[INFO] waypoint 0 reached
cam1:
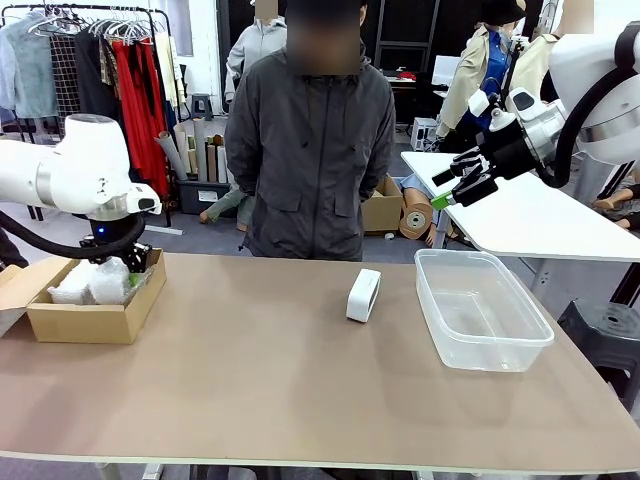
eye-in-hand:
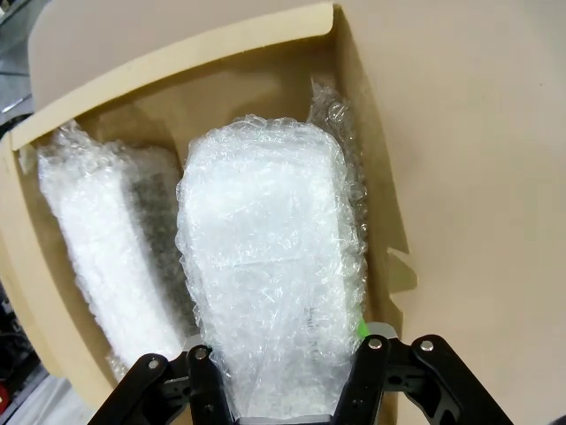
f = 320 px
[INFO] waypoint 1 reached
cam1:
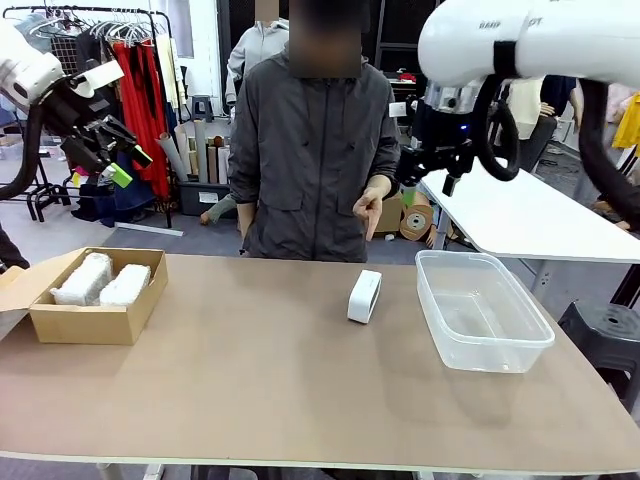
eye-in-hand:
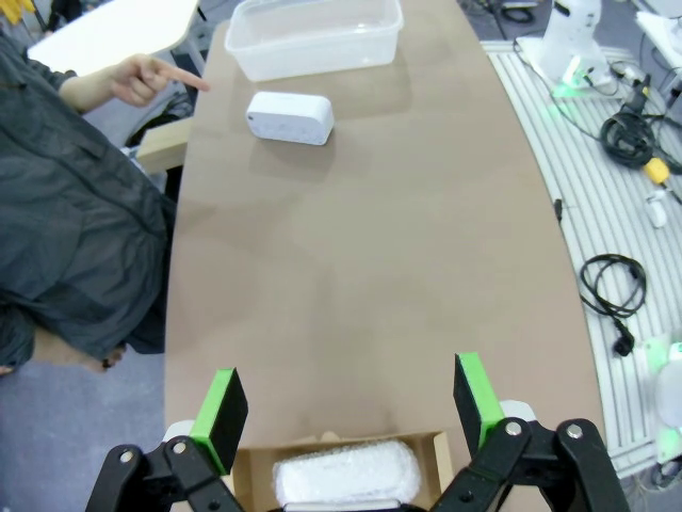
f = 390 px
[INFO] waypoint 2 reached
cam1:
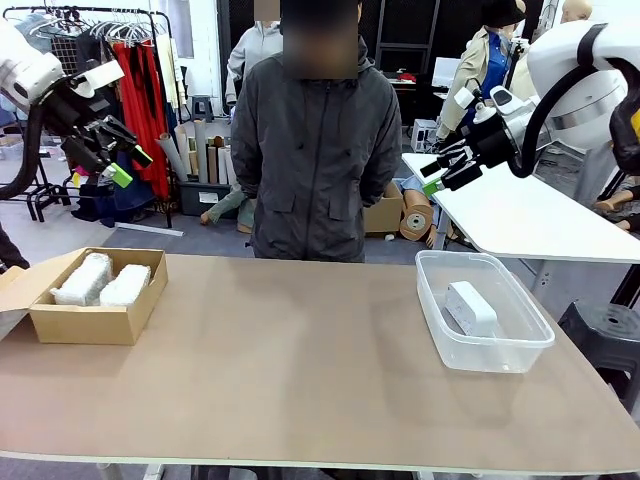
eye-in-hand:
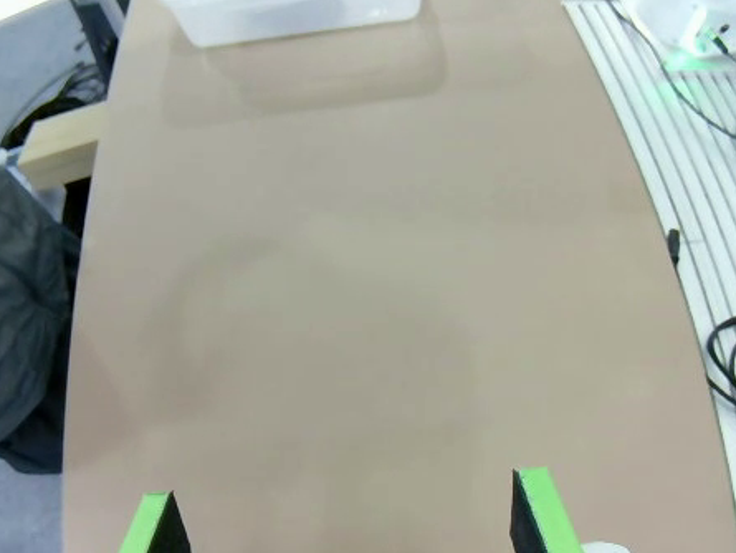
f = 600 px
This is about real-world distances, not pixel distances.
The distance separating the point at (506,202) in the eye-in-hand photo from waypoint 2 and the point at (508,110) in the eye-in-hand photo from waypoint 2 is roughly 125mm.
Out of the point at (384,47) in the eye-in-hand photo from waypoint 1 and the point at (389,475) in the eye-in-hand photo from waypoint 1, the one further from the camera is the point at (384,47) in the eye-in-hand photo from waypoint 1.
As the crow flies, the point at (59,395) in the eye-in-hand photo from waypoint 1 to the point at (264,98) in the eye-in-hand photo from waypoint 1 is 1771mm.
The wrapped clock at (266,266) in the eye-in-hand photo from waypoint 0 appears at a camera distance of 95mm.
